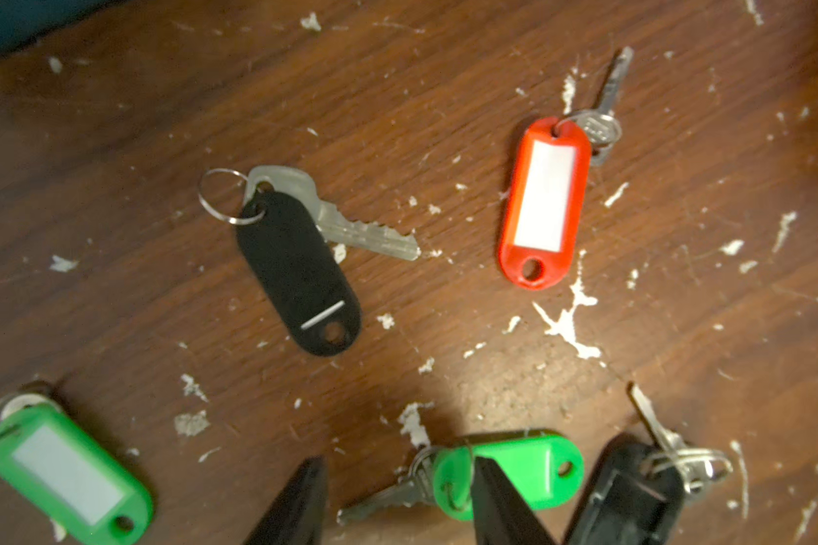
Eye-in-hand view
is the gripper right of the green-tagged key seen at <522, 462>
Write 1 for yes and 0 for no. 0
